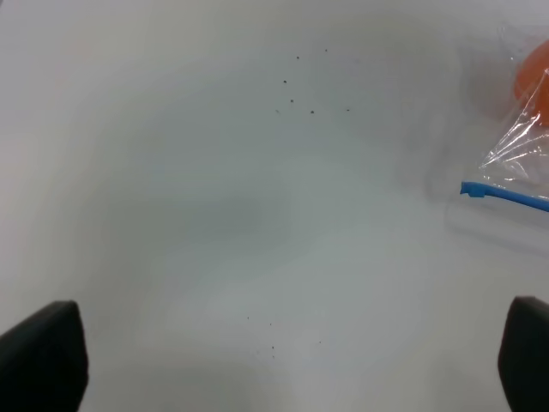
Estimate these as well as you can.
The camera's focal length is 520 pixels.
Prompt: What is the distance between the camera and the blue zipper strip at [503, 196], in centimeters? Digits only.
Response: 42.4

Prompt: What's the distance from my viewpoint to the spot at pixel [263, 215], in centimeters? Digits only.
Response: 41.7

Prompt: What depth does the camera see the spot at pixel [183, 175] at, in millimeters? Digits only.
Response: 435

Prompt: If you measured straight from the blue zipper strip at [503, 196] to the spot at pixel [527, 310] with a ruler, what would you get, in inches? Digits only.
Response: 13.3

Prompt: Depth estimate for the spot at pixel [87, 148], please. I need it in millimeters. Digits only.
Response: 448

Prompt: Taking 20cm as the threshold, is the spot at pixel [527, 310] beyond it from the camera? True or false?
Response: false

